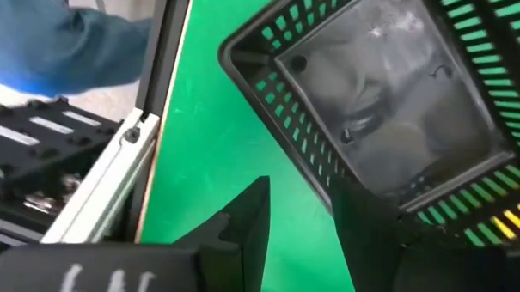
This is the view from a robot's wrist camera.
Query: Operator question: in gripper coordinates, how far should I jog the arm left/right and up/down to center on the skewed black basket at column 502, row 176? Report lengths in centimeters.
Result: It's 12.5 cm to the right and 2.3 cm down in the gripper's frame.
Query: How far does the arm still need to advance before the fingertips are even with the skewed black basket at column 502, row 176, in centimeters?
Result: 5.0 cm forward.
